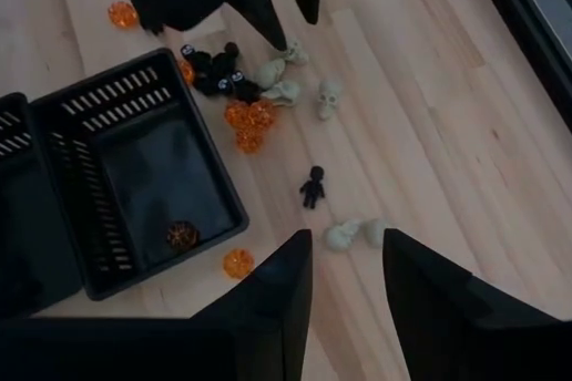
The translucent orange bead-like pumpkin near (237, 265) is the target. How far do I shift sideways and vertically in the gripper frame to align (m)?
left: 0.07; down: 0.10

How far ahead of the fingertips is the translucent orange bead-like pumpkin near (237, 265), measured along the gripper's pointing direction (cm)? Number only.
14

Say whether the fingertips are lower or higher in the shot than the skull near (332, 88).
lower

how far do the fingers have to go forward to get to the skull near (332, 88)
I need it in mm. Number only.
224

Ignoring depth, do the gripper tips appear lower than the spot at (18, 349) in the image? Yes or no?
no

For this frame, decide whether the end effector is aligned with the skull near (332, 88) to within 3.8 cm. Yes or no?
yes

